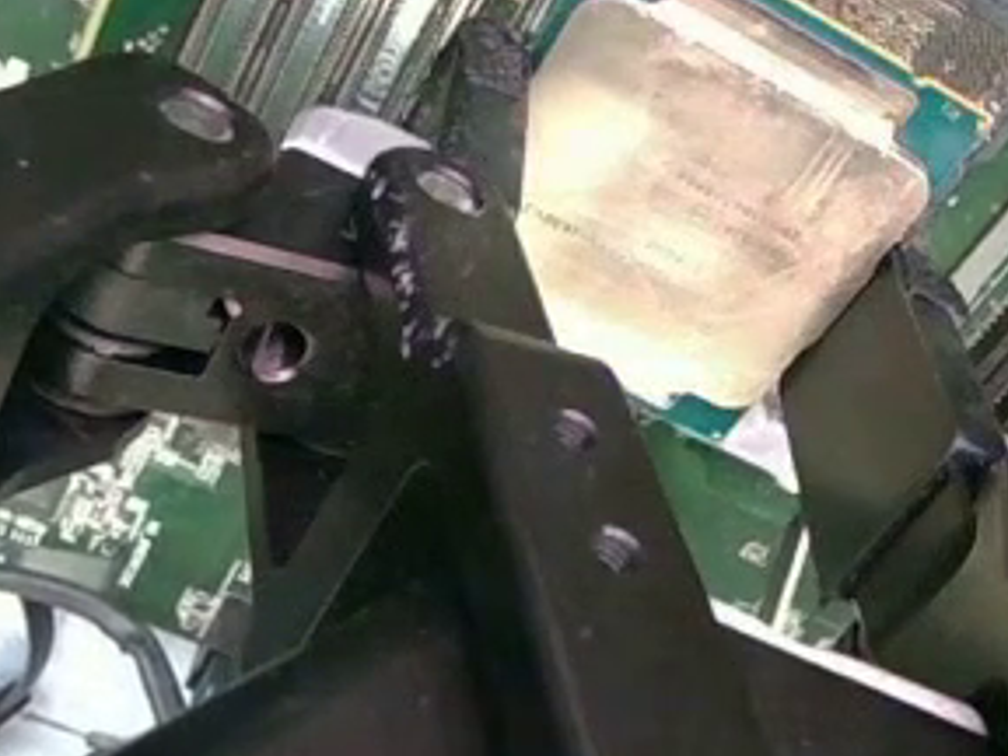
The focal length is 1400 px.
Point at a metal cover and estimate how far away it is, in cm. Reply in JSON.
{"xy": [726, 183], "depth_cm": 14.4}
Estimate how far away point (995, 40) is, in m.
0.179
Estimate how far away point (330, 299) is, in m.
0.106
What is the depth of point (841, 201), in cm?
14.5
